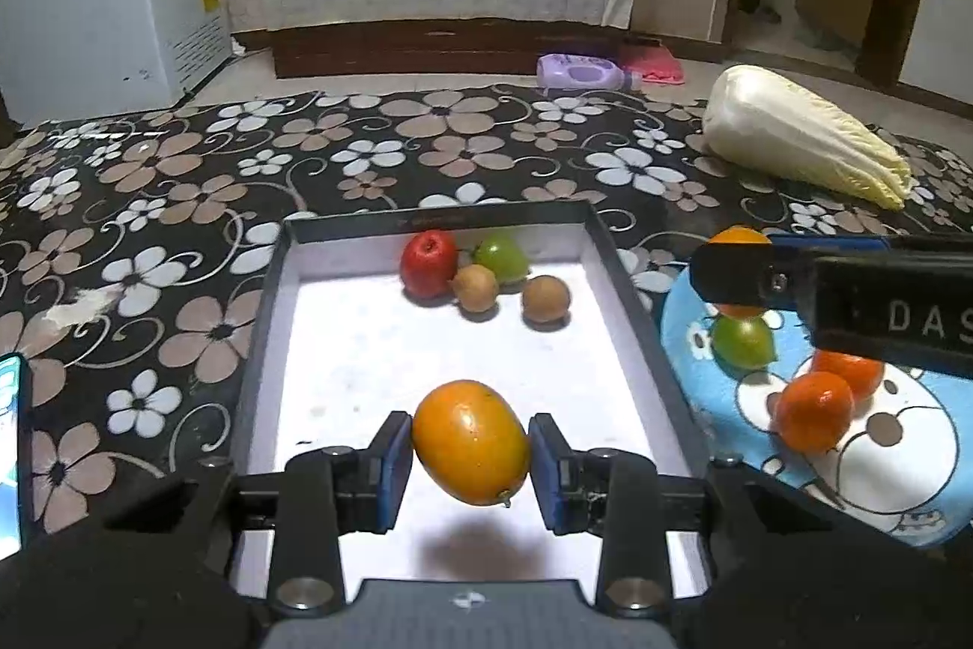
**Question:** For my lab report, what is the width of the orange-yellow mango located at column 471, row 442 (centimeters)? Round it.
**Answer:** Approximately 4cm.

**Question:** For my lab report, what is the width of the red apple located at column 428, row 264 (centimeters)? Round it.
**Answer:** Approximately 3cm.

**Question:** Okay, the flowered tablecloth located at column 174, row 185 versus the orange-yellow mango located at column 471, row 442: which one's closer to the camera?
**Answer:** Pretty sure it's the orange-yellow mango.

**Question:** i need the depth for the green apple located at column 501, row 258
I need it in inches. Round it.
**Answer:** Looks like 12in.

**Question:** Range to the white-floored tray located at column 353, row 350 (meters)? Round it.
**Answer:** Estimated at 0.28m.

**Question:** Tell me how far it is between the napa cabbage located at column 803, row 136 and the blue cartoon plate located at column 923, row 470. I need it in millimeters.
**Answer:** Roughly 277mm in a straight line.

